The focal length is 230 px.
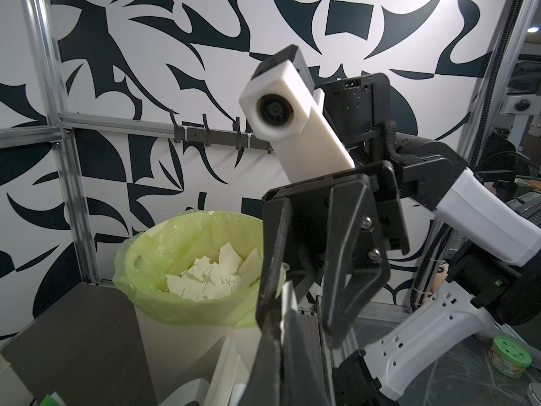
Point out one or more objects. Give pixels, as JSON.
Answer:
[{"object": "green-lined bin", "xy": [144, 278]}]

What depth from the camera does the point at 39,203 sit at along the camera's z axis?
592 millimetres

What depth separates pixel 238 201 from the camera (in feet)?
2.118

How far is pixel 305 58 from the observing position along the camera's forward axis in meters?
0.503

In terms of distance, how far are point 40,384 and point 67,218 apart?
37.4 cm

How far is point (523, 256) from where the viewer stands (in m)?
0.271

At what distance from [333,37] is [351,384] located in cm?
62.9

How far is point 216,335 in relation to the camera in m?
0.314

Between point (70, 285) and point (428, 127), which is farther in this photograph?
point (70, 285)

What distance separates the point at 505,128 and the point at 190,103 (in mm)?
727

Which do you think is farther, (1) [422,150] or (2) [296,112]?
(1) [422,150]

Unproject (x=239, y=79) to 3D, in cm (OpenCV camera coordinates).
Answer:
(-7.1, -27.5, 53.1)

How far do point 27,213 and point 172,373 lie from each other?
1.747 ft

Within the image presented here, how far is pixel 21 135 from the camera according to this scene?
50.5 centimetres

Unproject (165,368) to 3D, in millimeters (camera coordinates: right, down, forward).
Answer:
(-159, 236, 360)

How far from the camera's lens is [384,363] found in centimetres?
36.4

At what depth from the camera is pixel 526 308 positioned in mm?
278

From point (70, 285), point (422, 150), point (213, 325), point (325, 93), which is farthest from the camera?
point (70, 285)
